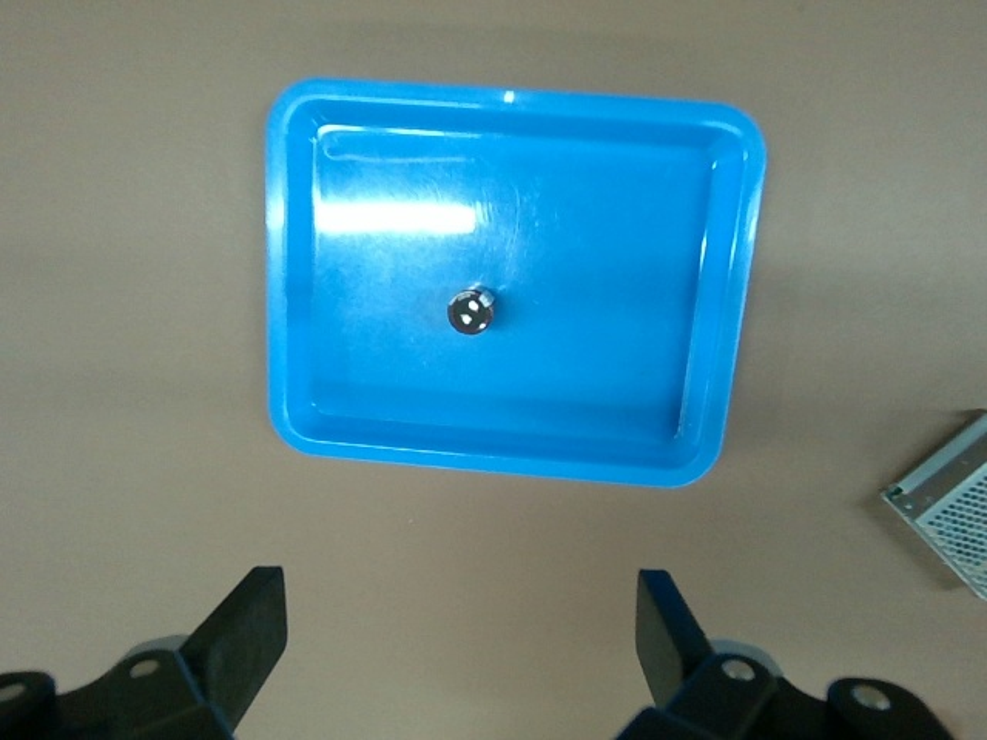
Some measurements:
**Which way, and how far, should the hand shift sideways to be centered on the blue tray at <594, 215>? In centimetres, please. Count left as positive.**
-7.9

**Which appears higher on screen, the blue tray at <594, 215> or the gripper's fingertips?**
the blue tray at <594, 215>

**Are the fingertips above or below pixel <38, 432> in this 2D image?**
below

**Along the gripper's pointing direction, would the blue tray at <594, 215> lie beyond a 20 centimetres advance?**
yes

